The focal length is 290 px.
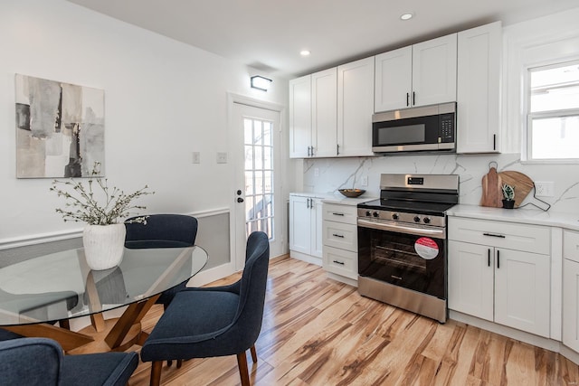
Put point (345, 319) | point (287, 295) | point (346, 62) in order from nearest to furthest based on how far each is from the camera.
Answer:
point (345, 319), point (287, 295), point (346, 62)

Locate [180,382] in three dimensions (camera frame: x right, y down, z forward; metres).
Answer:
(-0.67, 1.16, 1.75)

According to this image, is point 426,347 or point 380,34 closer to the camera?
point 426,347

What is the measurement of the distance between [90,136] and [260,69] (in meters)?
2.18

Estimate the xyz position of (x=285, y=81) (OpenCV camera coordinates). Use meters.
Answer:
(-0.06, -1.59, 4.09)

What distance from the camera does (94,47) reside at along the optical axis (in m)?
2.33

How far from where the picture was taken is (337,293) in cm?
297

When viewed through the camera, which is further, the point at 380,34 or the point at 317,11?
the point at 380,34

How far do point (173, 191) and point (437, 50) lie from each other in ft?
9.40

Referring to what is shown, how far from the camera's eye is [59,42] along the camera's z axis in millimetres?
2148

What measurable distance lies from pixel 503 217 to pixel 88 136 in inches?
128

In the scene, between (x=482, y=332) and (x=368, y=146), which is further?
(x=368, y=146)

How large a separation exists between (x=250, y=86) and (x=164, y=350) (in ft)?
10.1

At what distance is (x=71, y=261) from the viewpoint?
1699mm

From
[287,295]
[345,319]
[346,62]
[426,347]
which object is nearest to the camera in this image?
[426,347]

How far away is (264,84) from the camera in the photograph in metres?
3.67

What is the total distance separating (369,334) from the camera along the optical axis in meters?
2.23

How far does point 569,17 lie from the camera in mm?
2322

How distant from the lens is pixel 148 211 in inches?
106

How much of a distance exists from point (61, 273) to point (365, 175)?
3.04 metres

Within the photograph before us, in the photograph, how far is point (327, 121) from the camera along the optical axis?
3.56m

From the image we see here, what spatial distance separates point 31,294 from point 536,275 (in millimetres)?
2997

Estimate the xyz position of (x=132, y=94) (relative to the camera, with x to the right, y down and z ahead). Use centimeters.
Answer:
(-140, -88, 256)
